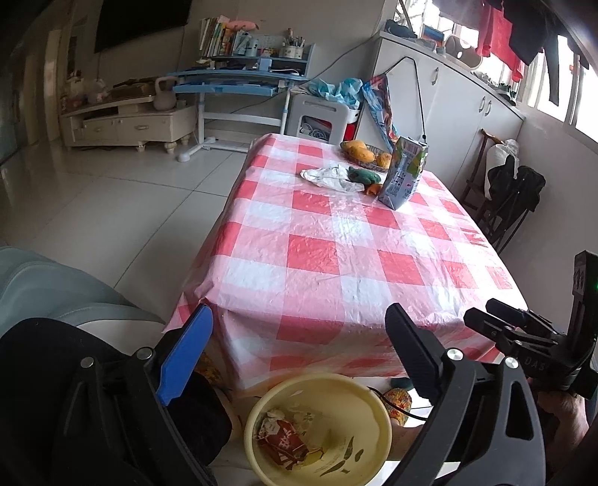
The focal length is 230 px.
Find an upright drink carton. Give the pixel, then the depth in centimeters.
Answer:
(404, 172), 33.9 centimeters

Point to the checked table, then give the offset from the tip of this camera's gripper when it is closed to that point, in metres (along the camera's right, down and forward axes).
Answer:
(318,258), offset (0.023, -0.018, 0.122)

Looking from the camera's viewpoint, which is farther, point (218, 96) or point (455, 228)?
point (218, 96)

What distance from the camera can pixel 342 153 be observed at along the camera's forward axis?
533mm

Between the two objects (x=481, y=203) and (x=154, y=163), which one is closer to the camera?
(x=481, y=203)

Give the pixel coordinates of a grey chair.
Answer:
(56, 295)

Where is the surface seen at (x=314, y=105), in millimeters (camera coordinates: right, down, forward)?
(99, -798, 1164)

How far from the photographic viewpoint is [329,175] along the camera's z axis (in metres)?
0.40

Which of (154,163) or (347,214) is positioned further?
(154,163)

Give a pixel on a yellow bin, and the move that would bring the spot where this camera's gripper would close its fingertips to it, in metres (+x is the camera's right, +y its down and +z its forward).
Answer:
[370, 415], offset (0.126, 0.261, 0.170)

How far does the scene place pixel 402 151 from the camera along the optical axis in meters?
0.32

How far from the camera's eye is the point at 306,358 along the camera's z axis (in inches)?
9.84

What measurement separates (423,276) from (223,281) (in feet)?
0.78

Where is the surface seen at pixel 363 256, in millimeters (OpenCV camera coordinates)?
(80, 16, 269)

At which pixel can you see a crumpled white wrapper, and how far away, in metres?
[331, 178], 0.400 metres

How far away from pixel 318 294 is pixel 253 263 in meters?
0.07

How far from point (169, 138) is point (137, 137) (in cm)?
32.1

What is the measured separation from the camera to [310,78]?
122.4cm

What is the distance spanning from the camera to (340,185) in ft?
1.31

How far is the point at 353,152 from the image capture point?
490 mm

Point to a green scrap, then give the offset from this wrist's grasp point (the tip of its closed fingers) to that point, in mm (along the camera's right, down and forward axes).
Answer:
(364, 175), offset (126, -161, 273)

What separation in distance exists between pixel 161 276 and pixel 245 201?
573 millimetres

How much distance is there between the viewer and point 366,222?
0.33 metres
